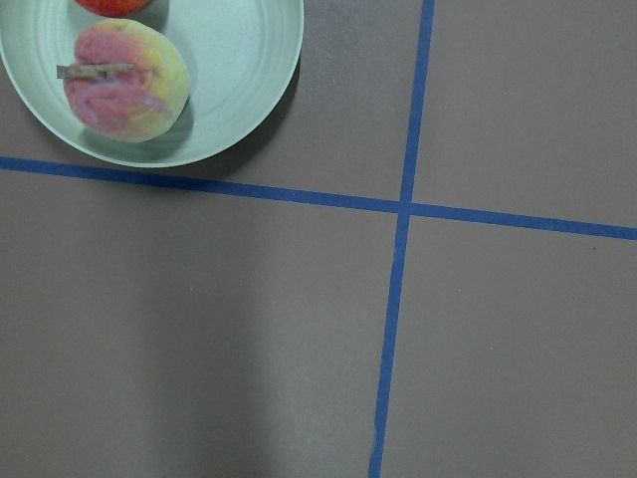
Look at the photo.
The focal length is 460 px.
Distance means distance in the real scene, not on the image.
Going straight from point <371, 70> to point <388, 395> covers 27.5 cm.
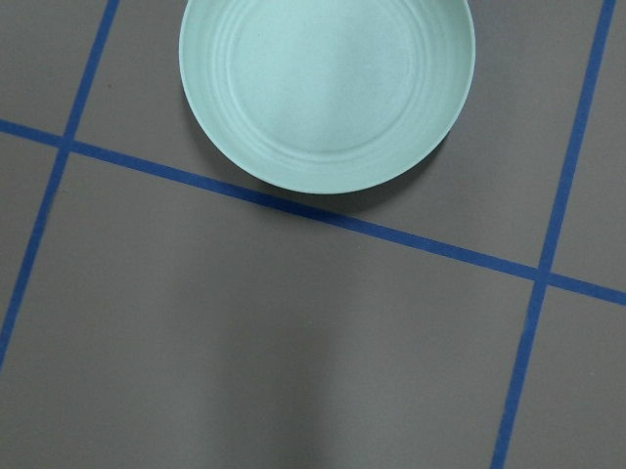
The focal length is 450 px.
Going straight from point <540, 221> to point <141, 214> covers 32.7 cm.
